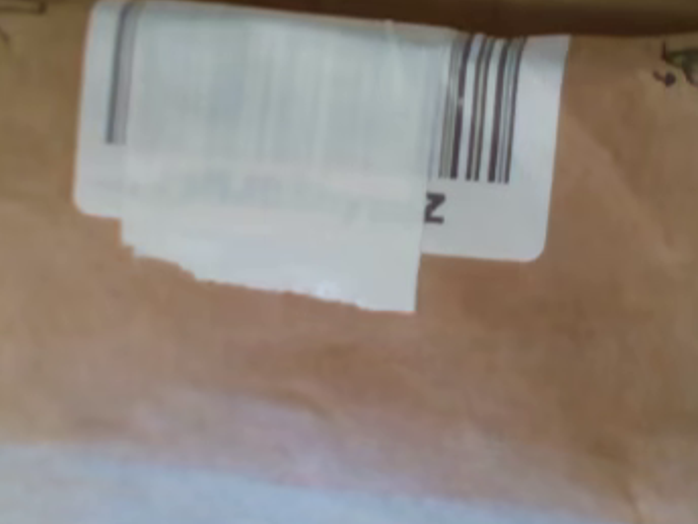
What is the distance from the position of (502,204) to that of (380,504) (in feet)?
0.192

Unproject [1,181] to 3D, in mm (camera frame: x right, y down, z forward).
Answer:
(-57, -13, 204)

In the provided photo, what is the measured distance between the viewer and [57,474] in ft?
0.758

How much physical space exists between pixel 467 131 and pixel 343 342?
0.128 feet

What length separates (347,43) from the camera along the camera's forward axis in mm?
191

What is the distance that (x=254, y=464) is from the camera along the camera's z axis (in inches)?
8.39

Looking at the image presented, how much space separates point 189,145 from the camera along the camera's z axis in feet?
0.642

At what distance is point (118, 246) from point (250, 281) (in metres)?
0.023

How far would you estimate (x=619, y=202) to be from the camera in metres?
0.184

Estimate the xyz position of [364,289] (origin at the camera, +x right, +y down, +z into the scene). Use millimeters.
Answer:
(2, 4, 194)

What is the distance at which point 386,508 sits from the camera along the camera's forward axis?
0.696ft

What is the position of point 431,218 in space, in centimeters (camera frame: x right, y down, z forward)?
(1.3, -0.7, 18.9)

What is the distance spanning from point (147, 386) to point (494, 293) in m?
0.063

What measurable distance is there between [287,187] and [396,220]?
1.8 cm

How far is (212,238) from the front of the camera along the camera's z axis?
0.646 feet

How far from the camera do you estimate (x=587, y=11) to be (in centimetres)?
26.0

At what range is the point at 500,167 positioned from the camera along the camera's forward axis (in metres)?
0.187

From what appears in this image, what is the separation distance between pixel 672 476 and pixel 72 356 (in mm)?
101
